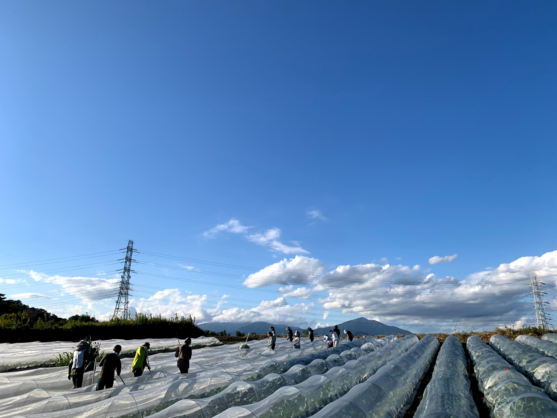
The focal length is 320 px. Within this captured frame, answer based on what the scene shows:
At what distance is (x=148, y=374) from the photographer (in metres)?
12.3

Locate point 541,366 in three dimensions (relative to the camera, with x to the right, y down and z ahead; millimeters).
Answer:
(9381, 5613, 11297)

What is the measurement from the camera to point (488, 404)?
9.59 m

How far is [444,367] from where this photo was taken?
12.4m

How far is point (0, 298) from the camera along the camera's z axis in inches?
1743

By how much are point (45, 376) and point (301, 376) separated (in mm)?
10012

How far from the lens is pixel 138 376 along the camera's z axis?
478 inches

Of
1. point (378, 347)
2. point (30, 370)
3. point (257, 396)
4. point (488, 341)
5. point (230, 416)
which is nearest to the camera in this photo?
point (230, 416)

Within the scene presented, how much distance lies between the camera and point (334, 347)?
19.2 m

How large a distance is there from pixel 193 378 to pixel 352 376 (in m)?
5.35

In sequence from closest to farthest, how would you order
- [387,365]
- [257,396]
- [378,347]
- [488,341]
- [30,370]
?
1. [257,396]
2. [387,365]
3. [30,370]
4. [378,347]
5. [488,341]

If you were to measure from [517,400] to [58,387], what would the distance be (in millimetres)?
14352

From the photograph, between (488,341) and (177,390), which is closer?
(177,390)

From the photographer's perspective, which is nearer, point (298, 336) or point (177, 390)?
point (177, 390)

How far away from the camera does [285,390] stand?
311 inches

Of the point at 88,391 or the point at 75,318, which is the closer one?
the point at 88,391

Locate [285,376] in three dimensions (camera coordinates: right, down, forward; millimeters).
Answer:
(219, 5452, 10297)

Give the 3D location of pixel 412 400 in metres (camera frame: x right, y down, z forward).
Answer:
(4.82, 6.88, 11.35)

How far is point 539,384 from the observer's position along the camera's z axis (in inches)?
426

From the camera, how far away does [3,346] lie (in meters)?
23.5

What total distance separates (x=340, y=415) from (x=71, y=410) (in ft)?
21.6

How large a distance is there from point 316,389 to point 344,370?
8.18 ft

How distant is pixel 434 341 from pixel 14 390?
28.6 metres
